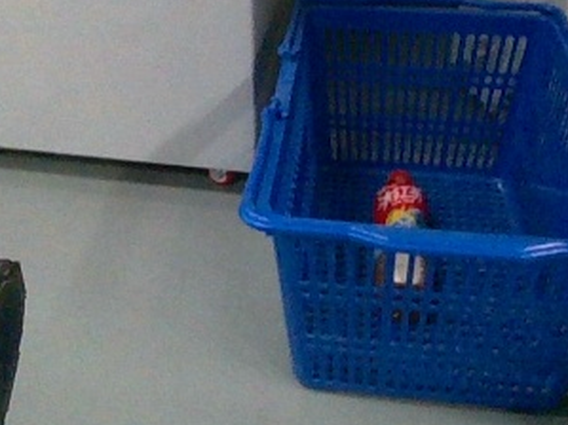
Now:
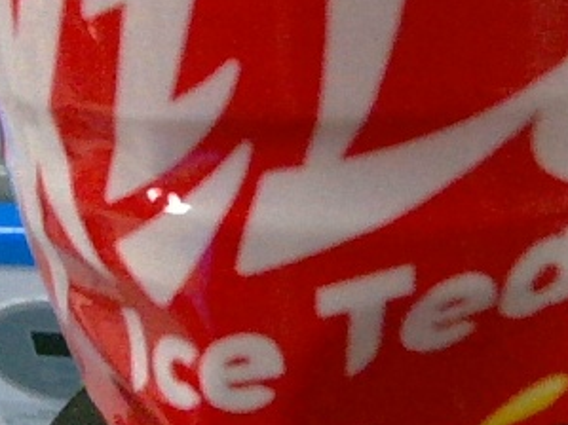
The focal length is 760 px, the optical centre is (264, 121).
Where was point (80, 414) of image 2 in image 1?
on the gripper
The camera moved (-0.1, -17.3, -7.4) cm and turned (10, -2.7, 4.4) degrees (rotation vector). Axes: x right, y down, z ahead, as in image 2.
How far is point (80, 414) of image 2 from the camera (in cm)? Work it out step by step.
Match in image 1: it moves with the camera, so can't triangulate
Depth ≈ 7.3 cm
